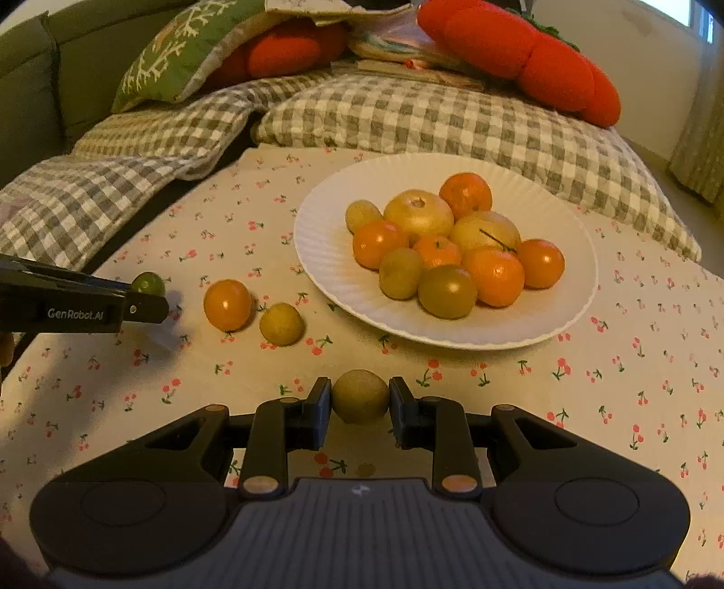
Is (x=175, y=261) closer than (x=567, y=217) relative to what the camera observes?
No

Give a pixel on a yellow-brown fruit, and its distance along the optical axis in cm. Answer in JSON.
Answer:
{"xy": [360, 395], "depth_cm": 12.9}

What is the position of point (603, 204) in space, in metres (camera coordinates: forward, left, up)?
(0.291, -0.274, 0.116)

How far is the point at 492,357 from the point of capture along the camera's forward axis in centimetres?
19.2

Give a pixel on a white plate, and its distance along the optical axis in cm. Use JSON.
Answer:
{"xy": [570, 290], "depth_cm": 17.8}

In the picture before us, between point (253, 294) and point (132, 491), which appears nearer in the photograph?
point (132, 491)

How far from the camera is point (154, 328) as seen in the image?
0.708 ft

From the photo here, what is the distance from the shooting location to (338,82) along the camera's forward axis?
403 mm

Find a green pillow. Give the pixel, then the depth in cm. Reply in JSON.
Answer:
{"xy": [190, 49], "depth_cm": 34.4}

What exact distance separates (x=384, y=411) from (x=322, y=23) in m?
0.596

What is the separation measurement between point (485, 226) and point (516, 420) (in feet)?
0.502

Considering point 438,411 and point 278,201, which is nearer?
point 438,411

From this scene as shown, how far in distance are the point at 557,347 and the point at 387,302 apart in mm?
119

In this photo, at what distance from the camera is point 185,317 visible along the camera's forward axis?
0.729ft

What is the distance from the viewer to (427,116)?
335 millimetres

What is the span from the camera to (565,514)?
4.2cm

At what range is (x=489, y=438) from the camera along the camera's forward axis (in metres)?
0.087

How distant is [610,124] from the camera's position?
1.159 feet

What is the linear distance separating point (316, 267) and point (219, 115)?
0.317m

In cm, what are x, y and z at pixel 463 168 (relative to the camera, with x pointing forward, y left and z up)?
(27.3, -9.3, 12.4)
